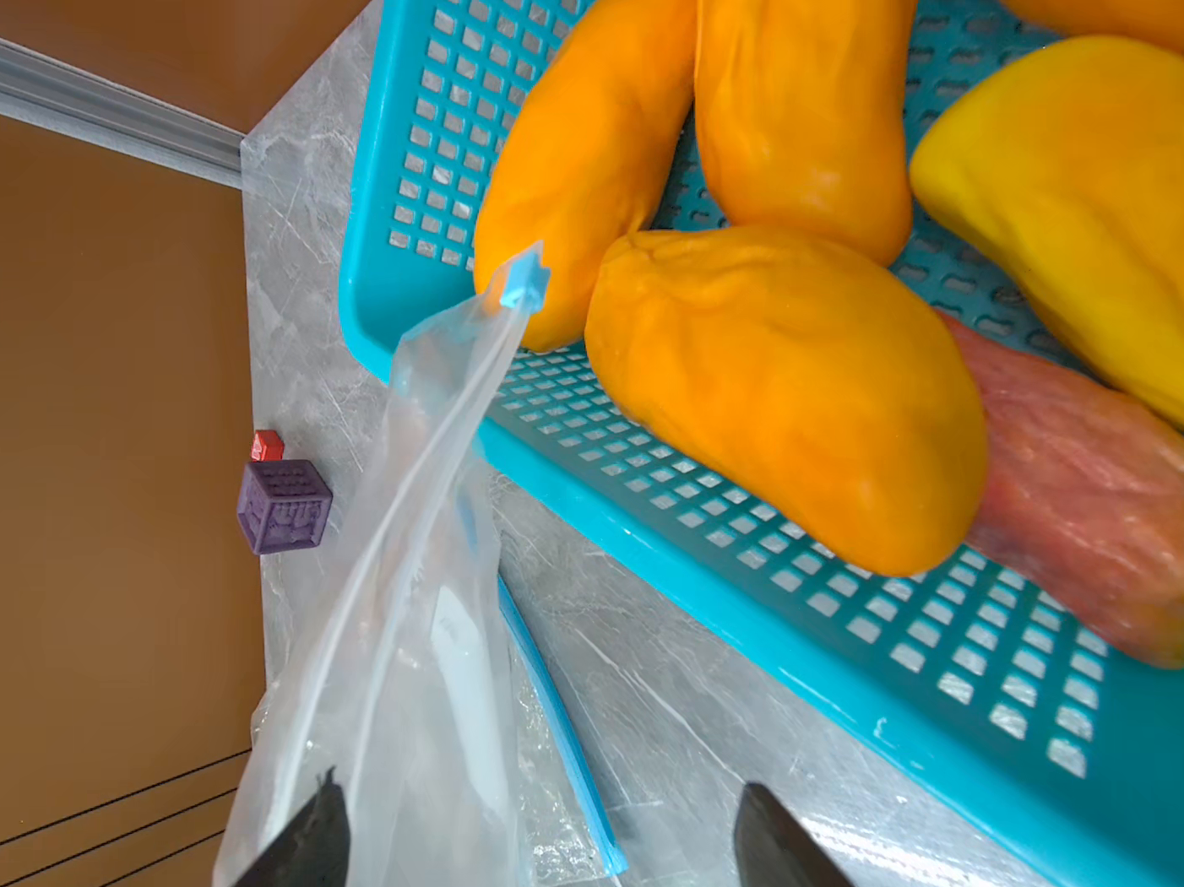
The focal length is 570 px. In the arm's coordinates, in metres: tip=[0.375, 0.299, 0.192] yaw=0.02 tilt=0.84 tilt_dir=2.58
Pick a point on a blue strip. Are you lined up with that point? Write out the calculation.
Blue strip: pixel (551, 698)
Spot straight below the gripper: (852, 616)
Error right in the image ≈ -0.151 m
Error up in the image ≈ -0.069 m
Image right, in the arm's axes = (cos(yaw), sin(yaw)) = (cos(0.02), sin(0.02)) = (1.000, 0.020)
Image up, in the arm's axes = (-sin(yaw), cos(yaw)) = (-0.020, 1.000)
Move = error right × image right + error up × image up = -0.151 × (1.000, 0.020) + (-0.069) × (-0.020, 1.000) = (-0.150, -0.072) m
Goal = tip + move = (0.375, 0.299) + (-0.150, -0.072) = (0.225, 0.227) m
Distance to move = √((-0.150)² + (-0.072)²) = 0.166 m
Lined up (within 0.02 m)? 0.166 ≥ 0.02, so no
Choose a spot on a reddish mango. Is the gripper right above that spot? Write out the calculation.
Reddish mango: pixel (1110, 505)
Spot straight below the gripper: (852, 616)
Error right in the image ≈ 0.069 m
Error up in the image ≈ 0.047 m
Image right, in the arm's axes = (cos(yaw), sin(yaw)) = (cos(0.02), sin(0.02)) = (1.000, 0.020)
Image up, in the arm's axes = (-sin(yaw), cos(yaw)) = (-0.020, 1.000)
Move = error right × image right + error up × image up = 0.069 × (1.000, 0.020) + 0.047 × (-0.020, 1.000) = (0.068, 0.048) m
Goal = tip + move = (0.375, 0.299) + (0.068, 0.048) = (0.443, 0.347) m
Distance to move = √(0.068² + 0.048²) = 0.083 m
Lined up (within 0.02 m)? 0.083 ≥ 0.02, so no
